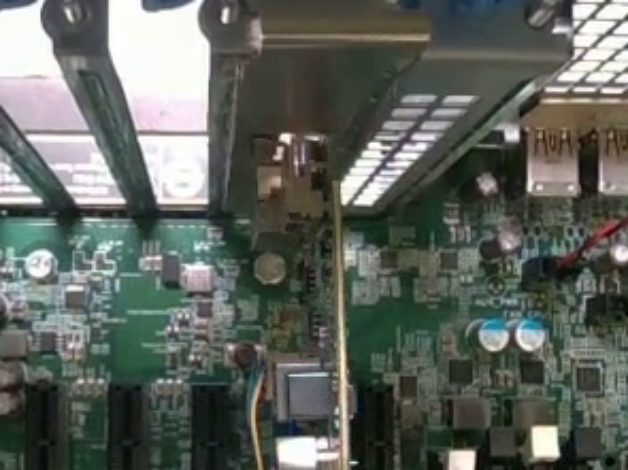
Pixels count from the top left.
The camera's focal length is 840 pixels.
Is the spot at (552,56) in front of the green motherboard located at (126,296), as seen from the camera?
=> yes
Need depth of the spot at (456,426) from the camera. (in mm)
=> 213 mm
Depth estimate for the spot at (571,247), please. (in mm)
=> 228 mm
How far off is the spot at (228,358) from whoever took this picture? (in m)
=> 0.212 m
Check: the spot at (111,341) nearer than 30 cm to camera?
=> yes
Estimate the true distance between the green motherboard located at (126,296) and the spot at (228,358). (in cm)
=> 3.1 cm
